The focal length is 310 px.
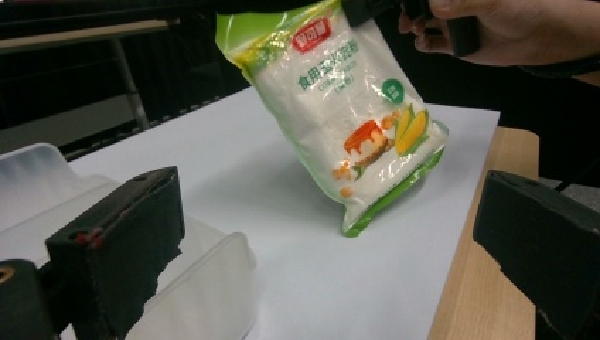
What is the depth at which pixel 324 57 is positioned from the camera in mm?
257

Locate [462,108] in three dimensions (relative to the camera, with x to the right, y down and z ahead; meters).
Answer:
(0.272, -0.104, 0.514)

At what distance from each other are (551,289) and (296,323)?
0.166 metres

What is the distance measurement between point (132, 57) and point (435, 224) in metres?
2.274

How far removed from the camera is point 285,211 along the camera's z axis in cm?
31.1

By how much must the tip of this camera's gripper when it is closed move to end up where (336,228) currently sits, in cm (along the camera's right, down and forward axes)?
(2.3, 4.6, 17.0)

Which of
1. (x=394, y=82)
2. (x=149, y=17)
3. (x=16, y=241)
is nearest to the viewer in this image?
(x=16, y=241)

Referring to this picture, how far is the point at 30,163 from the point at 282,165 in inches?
9.74

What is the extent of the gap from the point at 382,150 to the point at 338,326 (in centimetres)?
14.8

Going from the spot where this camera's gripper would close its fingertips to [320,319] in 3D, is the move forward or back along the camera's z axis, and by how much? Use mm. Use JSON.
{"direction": "forward", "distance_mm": 94}

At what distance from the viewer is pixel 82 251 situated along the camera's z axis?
5.3 centimetres

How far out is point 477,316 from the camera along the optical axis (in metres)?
0.210

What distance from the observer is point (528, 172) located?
364mm

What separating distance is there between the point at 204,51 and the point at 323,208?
2370 mm

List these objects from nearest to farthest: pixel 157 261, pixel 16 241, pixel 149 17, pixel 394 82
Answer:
pixel 157 261, pixel 16 241, pixel 394 82, pixel 149 17

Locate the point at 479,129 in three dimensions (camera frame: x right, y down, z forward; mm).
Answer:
(259, -59, 442)

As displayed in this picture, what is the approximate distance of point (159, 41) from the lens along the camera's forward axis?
210.7 cm

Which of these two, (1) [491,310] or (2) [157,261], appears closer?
(2) [157,261]

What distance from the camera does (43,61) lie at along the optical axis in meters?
1.542

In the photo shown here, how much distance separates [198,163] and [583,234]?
0.403 m

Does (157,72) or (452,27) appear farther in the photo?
(157,72)

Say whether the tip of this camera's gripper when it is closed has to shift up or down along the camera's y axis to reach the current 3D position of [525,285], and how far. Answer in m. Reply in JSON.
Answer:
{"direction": "down", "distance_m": 0.022}

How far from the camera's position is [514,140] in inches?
17.01

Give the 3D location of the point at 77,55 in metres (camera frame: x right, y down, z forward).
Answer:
(-1.193, -0.611, 1.628)

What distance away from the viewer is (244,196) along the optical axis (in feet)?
1.118

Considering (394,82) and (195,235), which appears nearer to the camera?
(195,235)

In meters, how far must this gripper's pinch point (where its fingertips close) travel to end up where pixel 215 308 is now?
0.093
